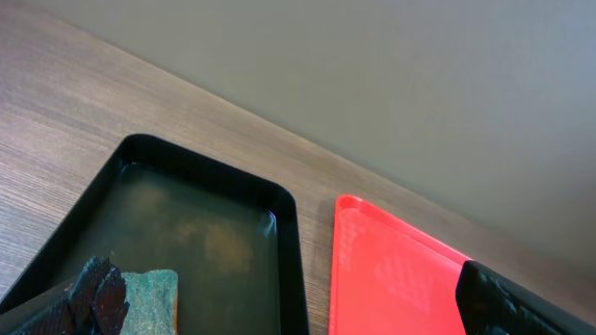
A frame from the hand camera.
<question>Please tell me the depth of the surface at (110, 294) as seen from the camera.</question>
<answer>~89 mm</answer>
<question>Estimate the distance between the camera and the surface at (157, 71).</question>
<answer>~551 mm</answer>
<question>From where the camera sits, does the surface at (548, 328) lie nearer than the surface at (460, 291)? Write 1 for yes and 0 for no.</question>
<answer>1</answer>
